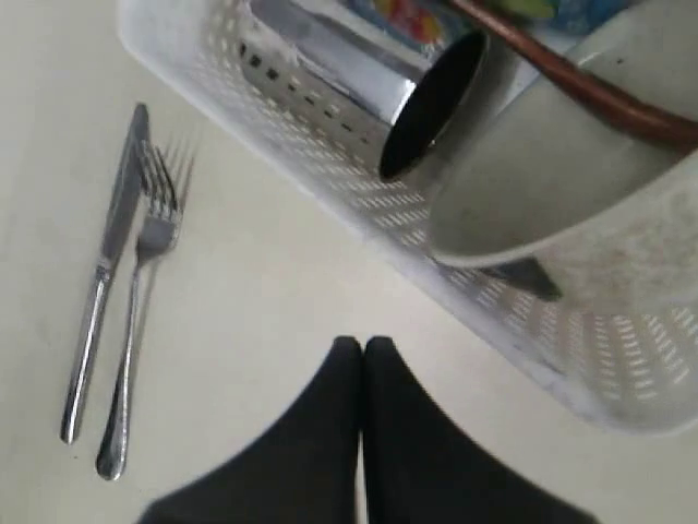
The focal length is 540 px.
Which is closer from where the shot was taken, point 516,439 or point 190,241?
point 516,439

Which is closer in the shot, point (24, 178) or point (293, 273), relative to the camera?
point (293, 273)

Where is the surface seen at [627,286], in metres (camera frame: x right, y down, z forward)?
(0.068, 0.011, 0.131)

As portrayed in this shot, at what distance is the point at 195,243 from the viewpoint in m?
0.30

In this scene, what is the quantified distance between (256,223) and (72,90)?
0.16m

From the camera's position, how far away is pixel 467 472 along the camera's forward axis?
67 millimetres

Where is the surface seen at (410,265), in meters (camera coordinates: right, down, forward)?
(0.019, 0.008, 0.160)

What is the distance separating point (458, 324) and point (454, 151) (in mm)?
78

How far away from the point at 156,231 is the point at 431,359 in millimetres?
170

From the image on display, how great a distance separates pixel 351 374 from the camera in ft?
0.32

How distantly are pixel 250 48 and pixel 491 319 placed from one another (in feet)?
0.48

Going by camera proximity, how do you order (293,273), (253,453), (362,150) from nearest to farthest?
(253,453) → (362,150) → (293,273)

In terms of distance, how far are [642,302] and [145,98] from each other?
279 millimetres

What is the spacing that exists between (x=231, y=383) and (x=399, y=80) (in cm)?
18.6

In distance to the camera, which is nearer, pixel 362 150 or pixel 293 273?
pixel 362 150

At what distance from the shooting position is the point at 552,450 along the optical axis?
229 millimetres

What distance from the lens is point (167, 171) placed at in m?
0.31

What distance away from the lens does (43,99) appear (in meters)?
0.34

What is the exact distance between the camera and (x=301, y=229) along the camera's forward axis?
0.28 metres

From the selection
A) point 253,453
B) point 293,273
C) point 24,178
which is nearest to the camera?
point 253,453

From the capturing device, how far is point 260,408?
0.28m

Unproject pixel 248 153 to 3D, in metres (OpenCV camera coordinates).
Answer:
(-0.053, -0.047, 0.288)

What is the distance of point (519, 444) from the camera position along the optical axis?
234mm
